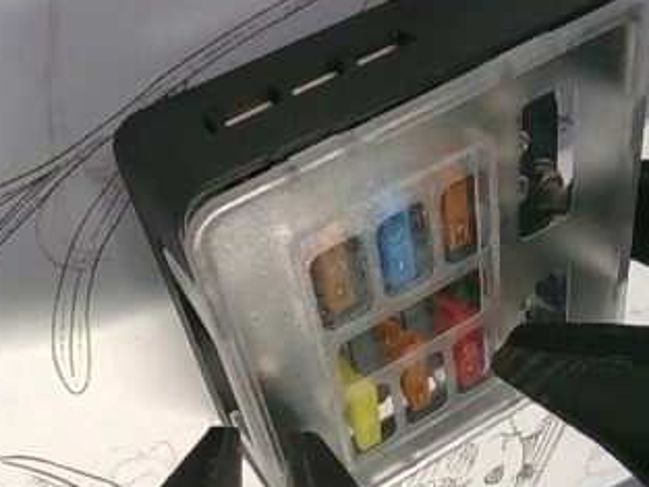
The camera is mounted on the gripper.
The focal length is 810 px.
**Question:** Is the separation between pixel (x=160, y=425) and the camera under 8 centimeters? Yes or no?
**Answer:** No.

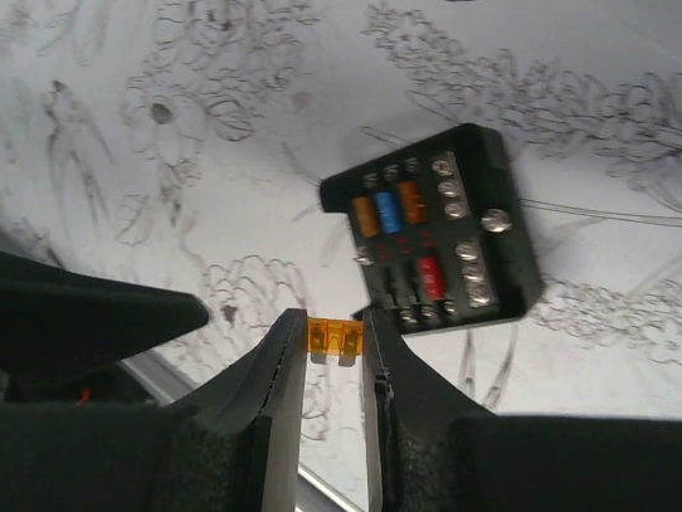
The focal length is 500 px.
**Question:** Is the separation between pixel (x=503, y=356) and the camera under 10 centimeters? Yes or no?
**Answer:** No.

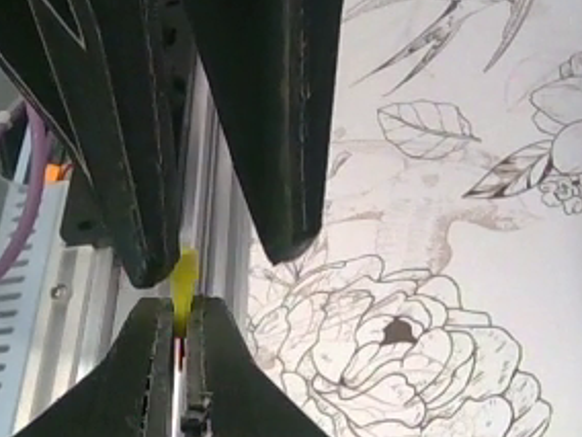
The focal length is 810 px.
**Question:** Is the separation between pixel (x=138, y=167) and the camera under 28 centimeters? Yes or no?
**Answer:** Yes.

